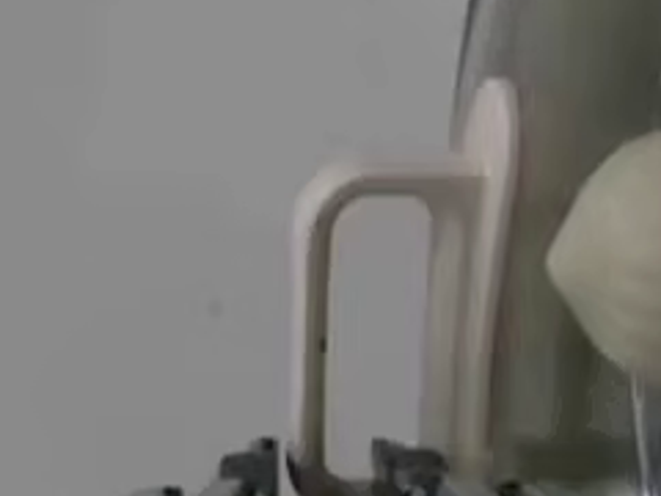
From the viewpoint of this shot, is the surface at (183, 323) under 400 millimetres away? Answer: No
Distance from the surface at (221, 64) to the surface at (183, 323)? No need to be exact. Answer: That's roughly 149 millimetres.
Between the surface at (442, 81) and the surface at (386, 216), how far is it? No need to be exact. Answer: About 83 millimetres.
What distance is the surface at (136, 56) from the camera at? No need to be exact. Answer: About 483 millimetres from the camera.
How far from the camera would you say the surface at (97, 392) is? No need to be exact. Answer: The surface at (97, 392) sits about 534 millimetres away.
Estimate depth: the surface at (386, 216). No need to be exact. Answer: It's about 528 millimetres away.
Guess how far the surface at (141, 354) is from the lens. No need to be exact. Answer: 528 millimetres or so.
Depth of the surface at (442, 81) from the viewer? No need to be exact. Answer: 499 millimetres.
